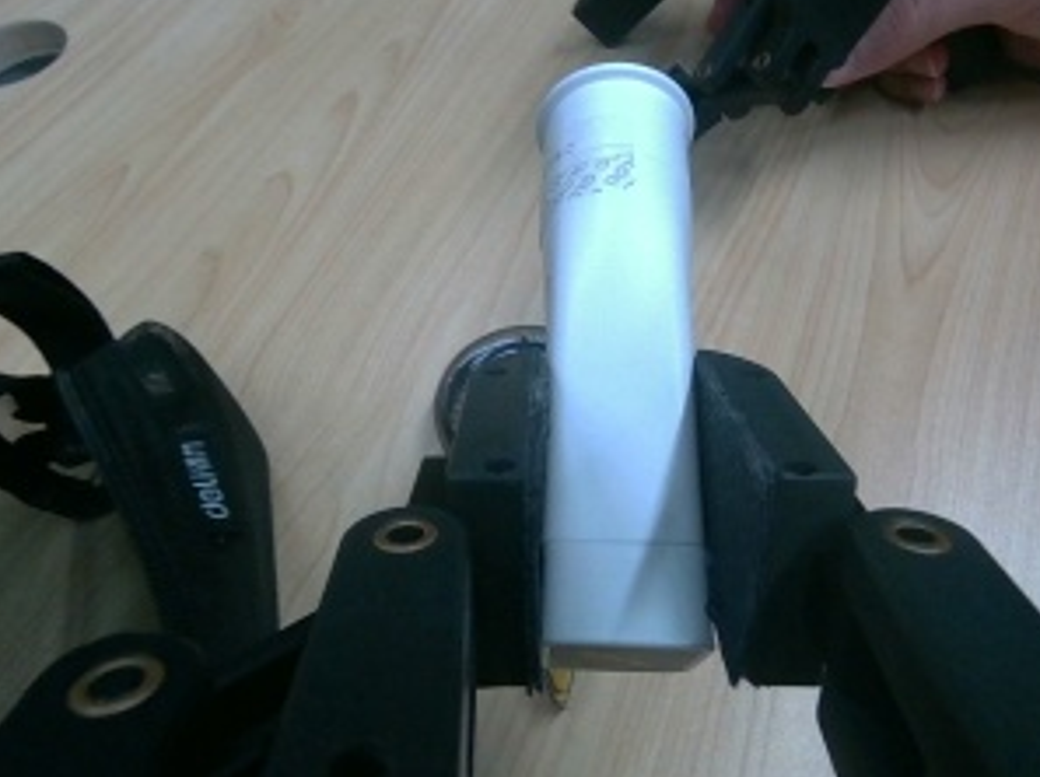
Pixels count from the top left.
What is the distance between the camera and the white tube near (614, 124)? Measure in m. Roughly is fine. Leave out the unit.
0.13
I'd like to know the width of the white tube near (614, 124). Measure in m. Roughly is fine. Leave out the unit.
0.02
